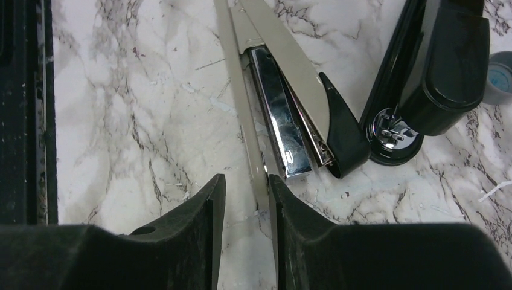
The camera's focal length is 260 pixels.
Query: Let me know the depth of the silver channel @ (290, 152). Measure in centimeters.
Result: Approximately 16.4 centimeters.
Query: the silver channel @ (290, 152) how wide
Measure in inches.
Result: Approximately 0.7 inches.
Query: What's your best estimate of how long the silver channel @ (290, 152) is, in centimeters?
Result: Approximately 9.1 centimeters.
